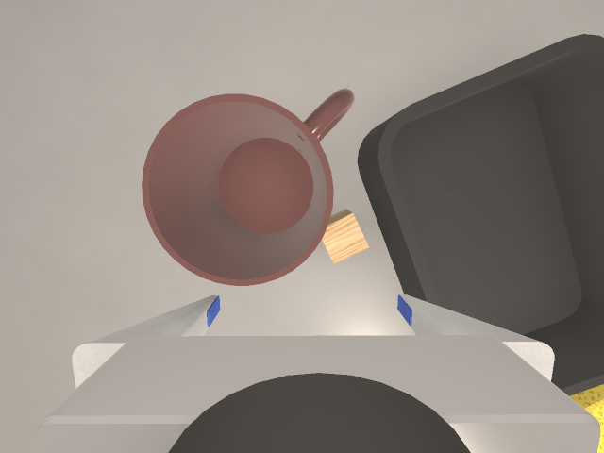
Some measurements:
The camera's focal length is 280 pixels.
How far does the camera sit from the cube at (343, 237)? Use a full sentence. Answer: The camera sees the cube at (343, 237) at a depth of 0.211 m.
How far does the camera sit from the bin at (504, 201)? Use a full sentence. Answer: The picture puts the bin at (504, 201) at a depth of 0.235 m.
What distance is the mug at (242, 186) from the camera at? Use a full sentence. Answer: Relative to the camera, the mug at (242, 186) sits at a depth of 0.229 m.
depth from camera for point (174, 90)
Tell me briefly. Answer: The z-distance from the camera to point (174, 90) is 0.219 m.
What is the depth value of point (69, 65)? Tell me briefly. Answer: Point (69, 65) has a depth from the camera of 0.216 m.
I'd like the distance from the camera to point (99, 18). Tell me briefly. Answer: Point (99, 18) sits 0.210 m from the camera.
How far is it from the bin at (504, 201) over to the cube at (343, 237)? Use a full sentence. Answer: The real-world distance between the bin at (504, 201) and the cube at (343, 237) is approximately 0.142 m.
